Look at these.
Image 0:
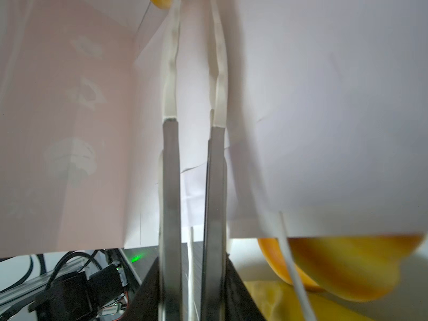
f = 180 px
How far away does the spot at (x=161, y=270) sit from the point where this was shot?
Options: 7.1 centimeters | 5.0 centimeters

7.1 centimeters

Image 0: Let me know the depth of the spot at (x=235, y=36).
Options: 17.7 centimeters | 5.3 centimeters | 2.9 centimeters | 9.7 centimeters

9.7 centimeters

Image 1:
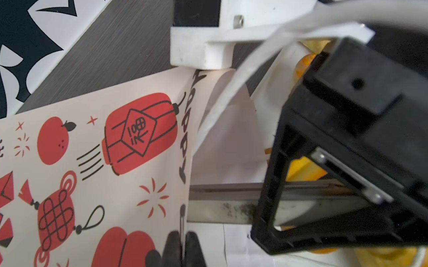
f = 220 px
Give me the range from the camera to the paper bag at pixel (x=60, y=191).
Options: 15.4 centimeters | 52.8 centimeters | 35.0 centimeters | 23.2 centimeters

15.4 centimeters

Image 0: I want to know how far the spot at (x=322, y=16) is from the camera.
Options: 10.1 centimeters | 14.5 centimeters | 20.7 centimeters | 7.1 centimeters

7.1 centimeters

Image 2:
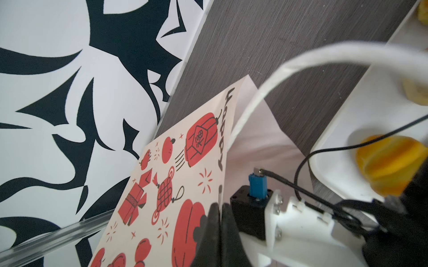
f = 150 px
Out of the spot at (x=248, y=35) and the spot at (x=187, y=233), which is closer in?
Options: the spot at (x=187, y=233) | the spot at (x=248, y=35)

the spot at (x=187, y=233)

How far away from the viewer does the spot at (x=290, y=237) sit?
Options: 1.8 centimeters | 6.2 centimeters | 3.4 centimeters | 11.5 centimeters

11.5 centimeters

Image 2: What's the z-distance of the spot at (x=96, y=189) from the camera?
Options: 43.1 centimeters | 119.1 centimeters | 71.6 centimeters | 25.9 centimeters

43.1 centimeters

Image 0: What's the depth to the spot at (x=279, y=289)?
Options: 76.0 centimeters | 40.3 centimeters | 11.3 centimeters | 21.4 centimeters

11.3 centimeters

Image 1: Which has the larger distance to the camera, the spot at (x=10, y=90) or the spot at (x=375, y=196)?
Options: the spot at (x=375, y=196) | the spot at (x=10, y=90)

the spot at (x=10, y=90)

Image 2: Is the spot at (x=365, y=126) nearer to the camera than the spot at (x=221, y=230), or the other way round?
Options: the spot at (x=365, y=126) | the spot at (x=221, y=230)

the spot at (x=221, y=230)

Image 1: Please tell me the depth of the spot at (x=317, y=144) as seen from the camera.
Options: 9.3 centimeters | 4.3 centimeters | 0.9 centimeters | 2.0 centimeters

9.3 centimeters

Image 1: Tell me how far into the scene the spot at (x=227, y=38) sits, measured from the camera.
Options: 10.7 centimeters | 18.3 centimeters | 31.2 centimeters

10.7 centimeters

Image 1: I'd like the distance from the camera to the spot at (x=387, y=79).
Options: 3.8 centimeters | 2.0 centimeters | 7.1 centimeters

7.1 centimeters

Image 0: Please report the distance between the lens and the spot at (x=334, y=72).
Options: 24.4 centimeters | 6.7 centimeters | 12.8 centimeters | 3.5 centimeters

6.7 centimeters

